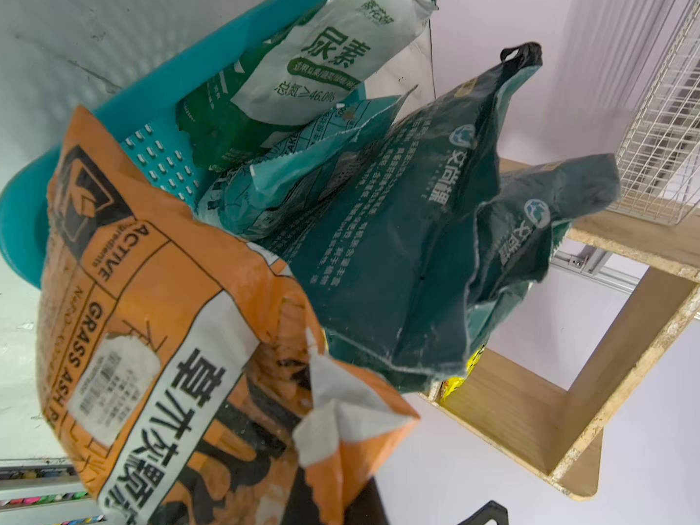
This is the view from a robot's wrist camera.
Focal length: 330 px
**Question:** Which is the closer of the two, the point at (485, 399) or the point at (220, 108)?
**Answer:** the point at (220, 108)

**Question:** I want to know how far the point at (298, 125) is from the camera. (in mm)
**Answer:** 246mm

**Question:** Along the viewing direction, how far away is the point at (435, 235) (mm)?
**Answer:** 154mm

